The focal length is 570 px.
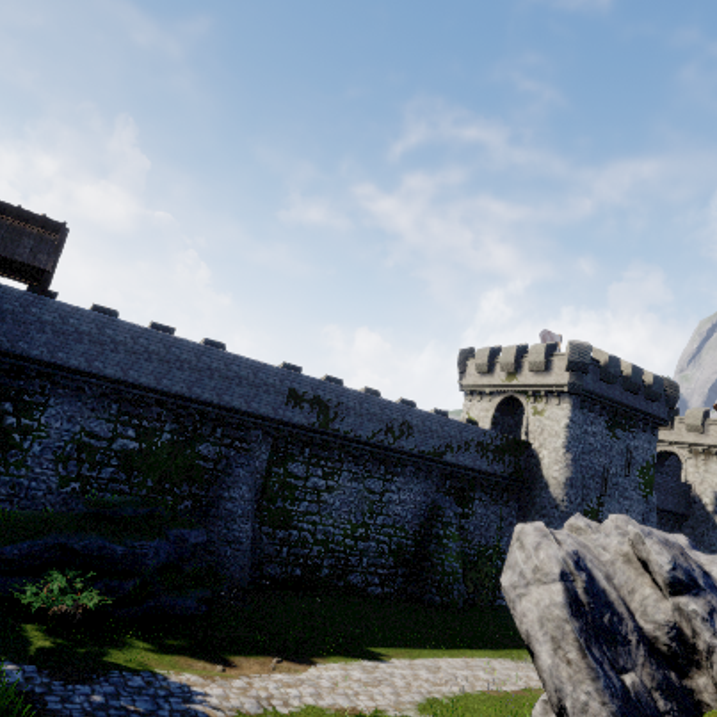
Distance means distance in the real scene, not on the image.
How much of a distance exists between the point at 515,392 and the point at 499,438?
530cm

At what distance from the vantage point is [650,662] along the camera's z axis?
10.8 m

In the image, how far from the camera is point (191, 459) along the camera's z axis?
1055 inches

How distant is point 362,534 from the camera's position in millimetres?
31870

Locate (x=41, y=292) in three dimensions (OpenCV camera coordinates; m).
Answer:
(-13.64, -2.83, 23.78)

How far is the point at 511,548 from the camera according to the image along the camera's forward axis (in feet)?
42.4

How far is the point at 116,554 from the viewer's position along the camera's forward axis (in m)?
19.4

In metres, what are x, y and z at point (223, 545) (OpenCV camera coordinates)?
(-6.13, 8.37, 26.00)

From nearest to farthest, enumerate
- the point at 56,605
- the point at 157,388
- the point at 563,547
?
the point at 563,547, the point at 56,605, the point at 157,388

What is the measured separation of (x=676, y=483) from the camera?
48406mm

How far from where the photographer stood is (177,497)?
2639 cm

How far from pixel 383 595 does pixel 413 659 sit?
10.9 metres

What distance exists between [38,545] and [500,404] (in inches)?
1258

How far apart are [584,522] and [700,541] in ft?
139

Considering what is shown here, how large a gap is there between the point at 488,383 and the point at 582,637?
3288cm

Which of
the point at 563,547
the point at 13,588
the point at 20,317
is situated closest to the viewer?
the point at 563,547

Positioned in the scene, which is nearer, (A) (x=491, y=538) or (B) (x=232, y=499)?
(B) (x=232, y=499)

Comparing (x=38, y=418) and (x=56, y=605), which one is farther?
(x=38, y=418)

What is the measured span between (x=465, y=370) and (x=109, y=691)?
116 ft

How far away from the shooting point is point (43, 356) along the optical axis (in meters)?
23.0

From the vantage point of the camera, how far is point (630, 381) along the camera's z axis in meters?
39.2

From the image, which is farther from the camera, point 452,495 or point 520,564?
point 452,495

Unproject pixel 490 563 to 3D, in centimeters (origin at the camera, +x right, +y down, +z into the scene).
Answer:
(817, 1275, 3703)
